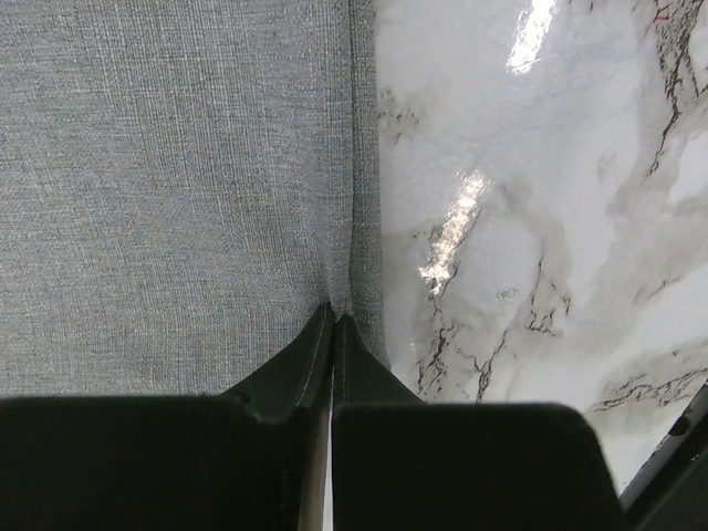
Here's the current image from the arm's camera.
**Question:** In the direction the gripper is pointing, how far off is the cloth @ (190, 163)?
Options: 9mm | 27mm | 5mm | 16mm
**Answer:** 27mm

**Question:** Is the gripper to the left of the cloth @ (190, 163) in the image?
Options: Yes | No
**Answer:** No

